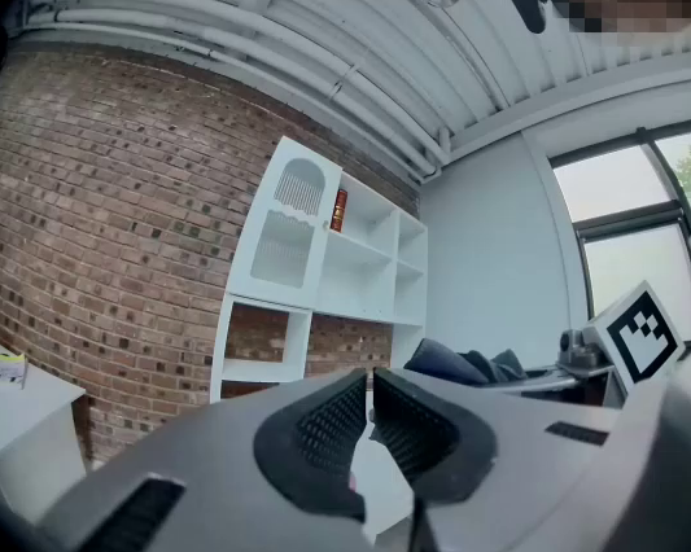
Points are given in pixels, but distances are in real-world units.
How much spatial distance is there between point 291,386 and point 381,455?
727 mm

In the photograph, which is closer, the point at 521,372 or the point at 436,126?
the point at 521,372

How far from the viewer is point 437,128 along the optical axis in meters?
1.38

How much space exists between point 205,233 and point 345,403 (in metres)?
0.98

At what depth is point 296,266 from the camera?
27.15 inches

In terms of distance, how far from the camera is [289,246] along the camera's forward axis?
2.247ft

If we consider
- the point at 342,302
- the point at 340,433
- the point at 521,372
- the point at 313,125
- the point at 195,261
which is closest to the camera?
the point at 340,433

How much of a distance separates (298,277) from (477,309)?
113.9cm

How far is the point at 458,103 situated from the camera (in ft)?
3.59

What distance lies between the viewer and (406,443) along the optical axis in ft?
0.24

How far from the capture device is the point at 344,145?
1.30 m

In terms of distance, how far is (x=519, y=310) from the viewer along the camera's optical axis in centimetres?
89.7

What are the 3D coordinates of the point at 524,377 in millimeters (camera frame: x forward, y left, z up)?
(125, -162, -97)

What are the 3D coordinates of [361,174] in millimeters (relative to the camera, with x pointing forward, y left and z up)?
(1362, -104, 763)

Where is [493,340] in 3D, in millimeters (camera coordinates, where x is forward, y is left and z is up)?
(986, -909, -410)

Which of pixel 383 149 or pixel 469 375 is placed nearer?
pixel 469 375

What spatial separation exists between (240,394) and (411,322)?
3.002 ft

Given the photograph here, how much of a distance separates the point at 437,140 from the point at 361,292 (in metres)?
1.58

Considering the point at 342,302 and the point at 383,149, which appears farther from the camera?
the point at 383,149

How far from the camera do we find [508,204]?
1.04 meters

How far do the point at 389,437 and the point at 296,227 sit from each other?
704 mm

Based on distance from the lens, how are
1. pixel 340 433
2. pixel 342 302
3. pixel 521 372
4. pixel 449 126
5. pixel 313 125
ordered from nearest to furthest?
pixel 340 433 → pixel 521 372 → pixel 342 302 → pixel 313 125 → pixel 449 126

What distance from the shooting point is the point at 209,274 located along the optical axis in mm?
788
